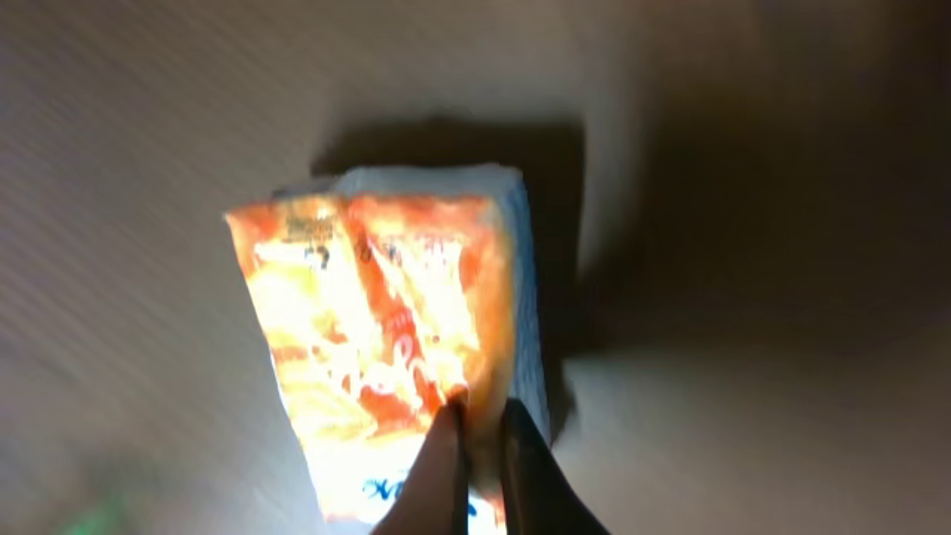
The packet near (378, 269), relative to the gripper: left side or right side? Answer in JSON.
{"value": "left"}
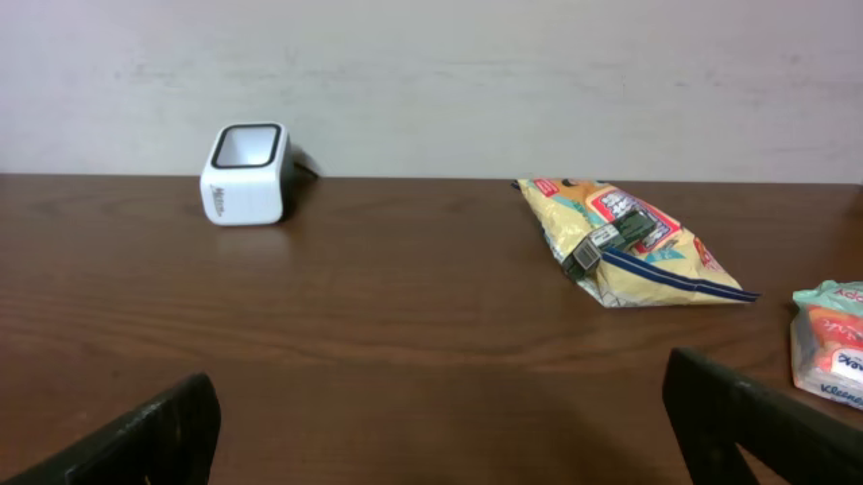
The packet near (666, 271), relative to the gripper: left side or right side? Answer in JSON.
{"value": "right"}
